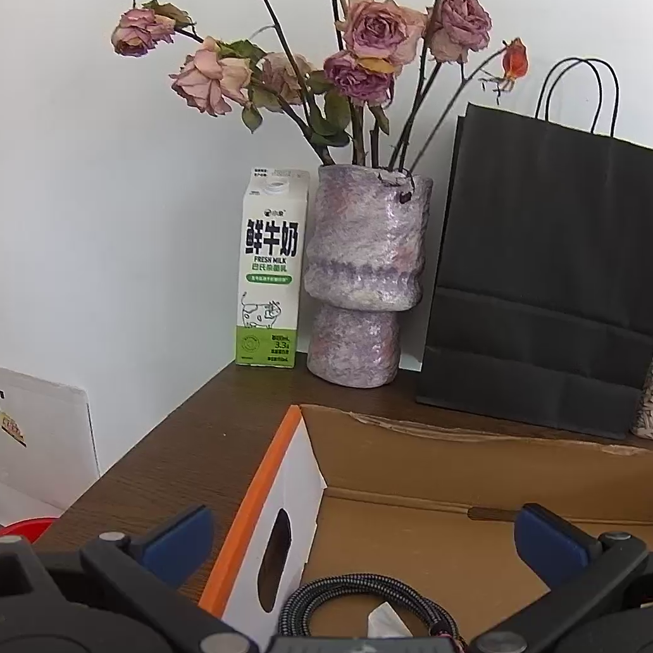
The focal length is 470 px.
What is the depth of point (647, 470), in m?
0.320
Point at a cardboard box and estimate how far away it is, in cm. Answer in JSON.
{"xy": [412, 503], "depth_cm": 34.2}
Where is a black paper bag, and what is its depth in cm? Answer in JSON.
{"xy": [564, 223], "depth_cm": 43.7}
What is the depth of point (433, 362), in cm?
50.5
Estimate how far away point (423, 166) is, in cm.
51.3
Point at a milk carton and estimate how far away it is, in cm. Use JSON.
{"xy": [275, 200], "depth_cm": 48.8}
